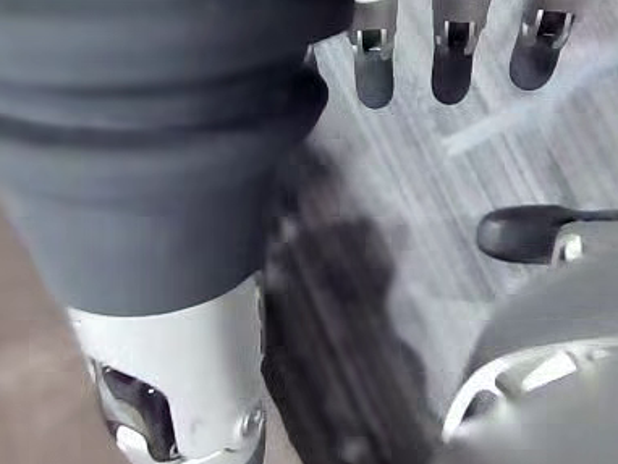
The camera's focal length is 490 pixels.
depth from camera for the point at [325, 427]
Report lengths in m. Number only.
0.641
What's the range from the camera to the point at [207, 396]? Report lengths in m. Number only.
0.091
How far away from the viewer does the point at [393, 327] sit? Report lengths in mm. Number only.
601
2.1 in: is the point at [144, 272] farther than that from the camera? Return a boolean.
true
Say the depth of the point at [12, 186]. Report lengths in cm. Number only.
6.0
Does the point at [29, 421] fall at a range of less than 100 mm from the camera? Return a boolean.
false
